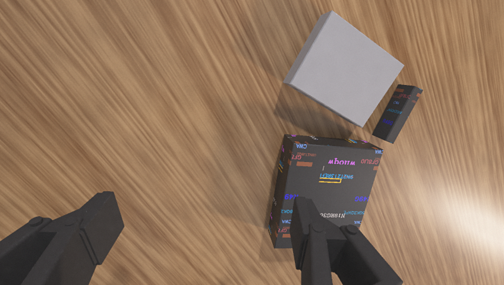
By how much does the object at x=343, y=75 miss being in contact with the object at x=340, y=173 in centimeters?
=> 1.7
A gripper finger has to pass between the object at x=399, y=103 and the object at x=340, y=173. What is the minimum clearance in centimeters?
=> 0.8
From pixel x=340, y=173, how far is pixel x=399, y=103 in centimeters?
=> 8.4
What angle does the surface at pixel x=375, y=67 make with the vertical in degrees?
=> 90
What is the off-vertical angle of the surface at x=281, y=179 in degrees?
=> 0
